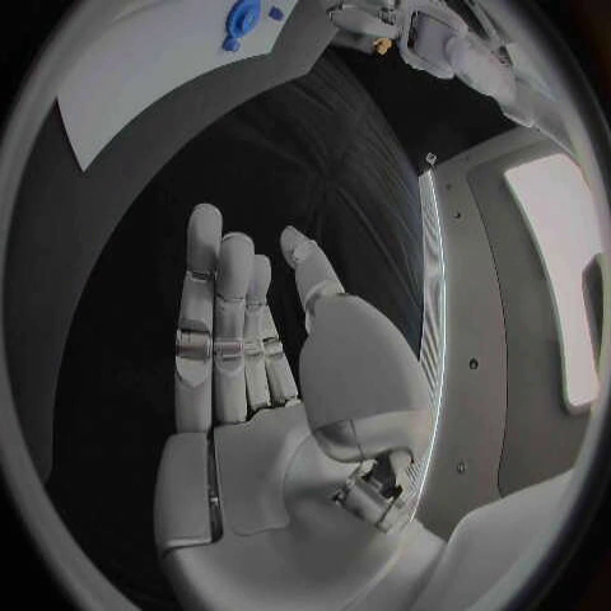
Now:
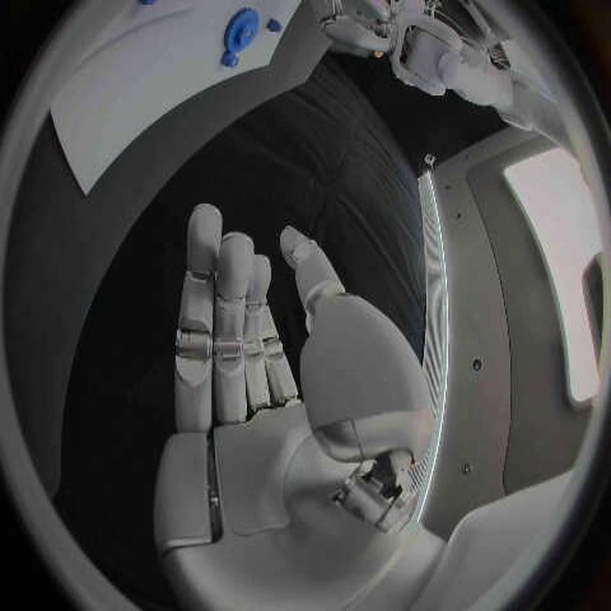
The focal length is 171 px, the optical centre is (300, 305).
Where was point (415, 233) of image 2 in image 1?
[415, 231]
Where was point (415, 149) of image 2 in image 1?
[416, 148]
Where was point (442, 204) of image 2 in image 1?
[442, 203]
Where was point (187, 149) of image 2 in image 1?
[185, 132]
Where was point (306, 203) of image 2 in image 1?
[305, 194]
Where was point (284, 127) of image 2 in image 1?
[285, 119]
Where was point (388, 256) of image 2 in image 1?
[387, 252]
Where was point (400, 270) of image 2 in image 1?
[398, 267]
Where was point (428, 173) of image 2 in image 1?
[429, 172]
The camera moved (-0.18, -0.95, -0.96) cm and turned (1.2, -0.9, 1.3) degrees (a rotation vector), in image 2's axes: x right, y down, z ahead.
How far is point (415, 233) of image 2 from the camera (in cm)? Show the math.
Same point in image 1: (415, 231)
Lens distortion: too large to triangulate
Estimated depth ≈ 134.4 cm
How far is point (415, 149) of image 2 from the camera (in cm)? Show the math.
Same point in image 1: (416, 148)
Lens distortion: too large to triangulate
Estimated depth ≈ 165.4 cm
